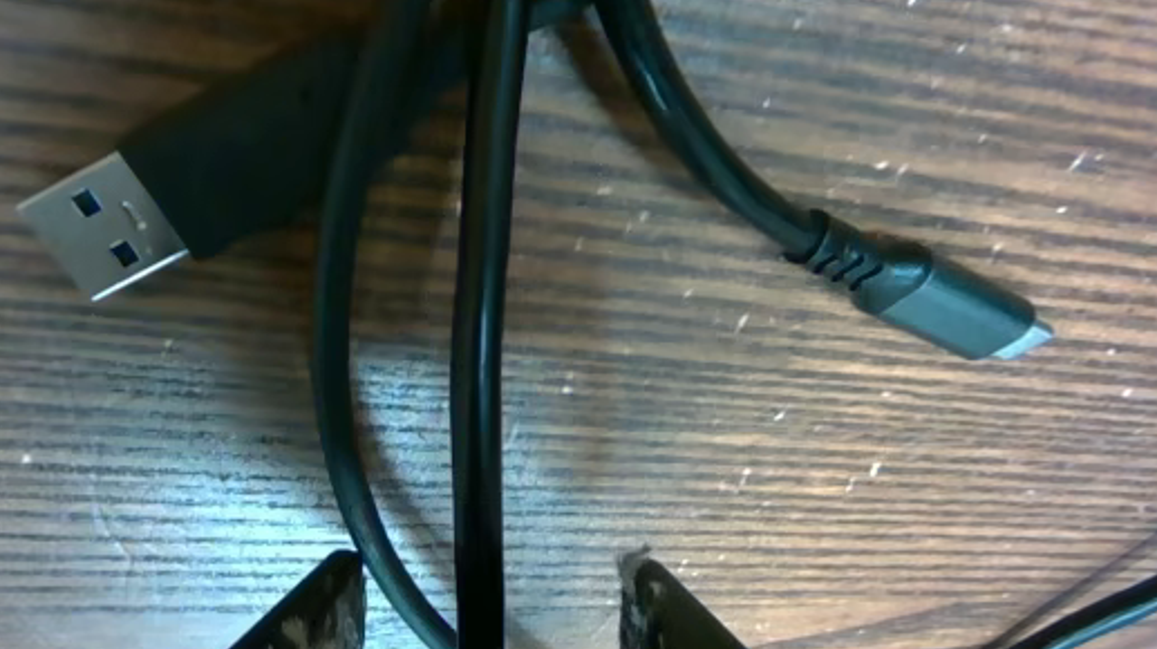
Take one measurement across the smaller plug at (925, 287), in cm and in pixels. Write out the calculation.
Actual size ≈ 1.1 cm
Endpoints: (904, 330), (941, 256)
Apparent size = √((941 - 904)² + (330 - 256)²) = 83 px
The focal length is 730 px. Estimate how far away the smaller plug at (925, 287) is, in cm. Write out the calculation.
Distance = focal length · actual size / apparent size = 730 · 1.1 / 83 = 9.7 cm
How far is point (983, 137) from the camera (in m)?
0.091
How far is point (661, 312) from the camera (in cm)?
9.5
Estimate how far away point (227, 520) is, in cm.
10.0
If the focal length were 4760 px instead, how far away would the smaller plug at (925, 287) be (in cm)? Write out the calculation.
Distance = focal length · actual size / apparent size = 4760 · 1.1 / 83 = 63.1 cm
